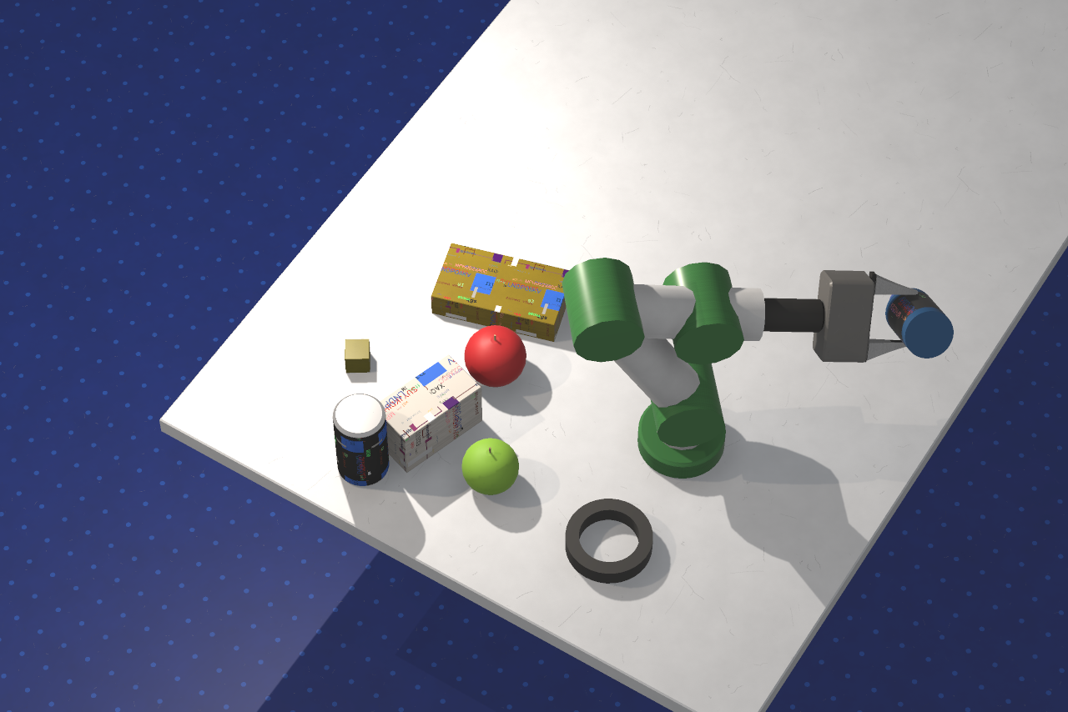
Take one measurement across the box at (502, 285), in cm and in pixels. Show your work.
Actual size ≈ 9.9 cm
Edges: (493, 325), (509, 256)
Apparent size = √((509 − 493)² + (325 − 256)²) = 71 px
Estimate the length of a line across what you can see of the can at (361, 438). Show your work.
Actual size ≈ 6.4 cm
Edges: (335, 441), (387, 437)
Apparent size = √((387 − 335)² + (441 − 437)²) = 52 px
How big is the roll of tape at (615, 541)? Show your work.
Actual size ≈ 10.9 cm
Edges: (565, 541), (652, 541)
Apparent size = 652 − 565 = 87 px
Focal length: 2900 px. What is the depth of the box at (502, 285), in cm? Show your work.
Depth = focal length × actual size ÷ apparent size = 2900 × 9.9 ÷ 71 = 404.4 cm
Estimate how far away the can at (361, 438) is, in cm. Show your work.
Depth = focal length × actual size ÷ apparent size = 2900 × 6.4 ÷ 52 = 356.9 cm
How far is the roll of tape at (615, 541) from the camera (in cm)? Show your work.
Depth = focal length × actual size ÷ apparent size = 2900 × 10.9 ÷ 87 = 363.3 cm
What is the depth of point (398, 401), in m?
3.68
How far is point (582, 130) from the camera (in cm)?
403.0
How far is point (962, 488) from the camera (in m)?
4.48
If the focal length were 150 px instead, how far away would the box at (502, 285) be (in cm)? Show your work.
Depth = focal length × actual size ÷ apparent size = 150 × 9.9 ÷ 71 = 20.9 cm
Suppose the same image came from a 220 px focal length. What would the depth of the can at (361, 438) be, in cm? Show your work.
Depth = focal length × actual size ÷ apparent size = 220 × 6.4 ÷ 52 = 27.1 cm
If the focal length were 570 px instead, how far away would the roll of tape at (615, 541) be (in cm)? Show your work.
Depth = focal length × actual size ÷ apparent size = 570 × 10.9 ÷ 87 = 71.4 cm
